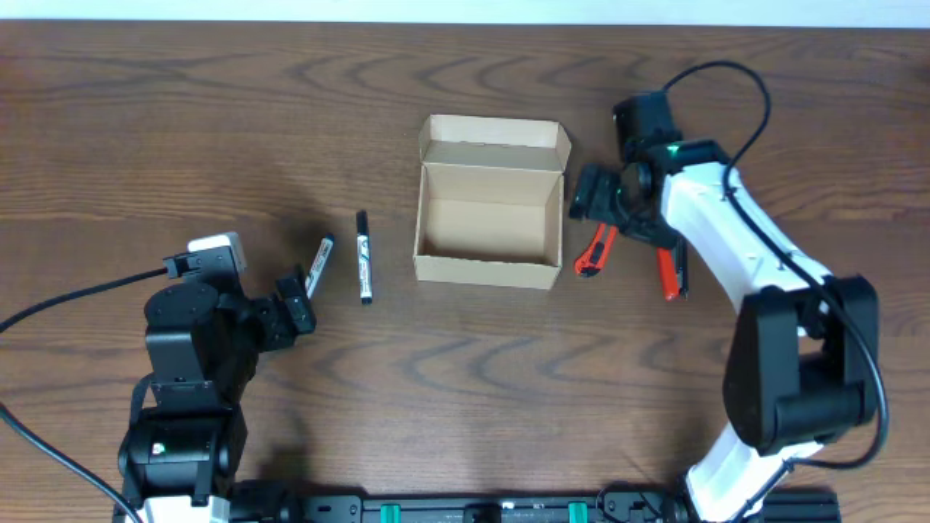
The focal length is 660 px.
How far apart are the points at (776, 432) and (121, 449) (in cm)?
49.6
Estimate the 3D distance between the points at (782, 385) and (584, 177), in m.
0.422
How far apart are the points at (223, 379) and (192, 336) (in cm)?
7.6
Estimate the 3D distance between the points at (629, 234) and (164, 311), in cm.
54.1
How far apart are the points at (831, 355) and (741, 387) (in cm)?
7.4
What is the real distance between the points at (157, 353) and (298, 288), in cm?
17.3
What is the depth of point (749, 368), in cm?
48.9
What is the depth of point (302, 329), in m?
0.684
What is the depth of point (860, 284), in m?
0.476
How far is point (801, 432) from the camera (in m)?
0.487
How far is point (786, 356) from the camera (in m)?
0.470
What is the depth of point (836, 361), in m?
0.500
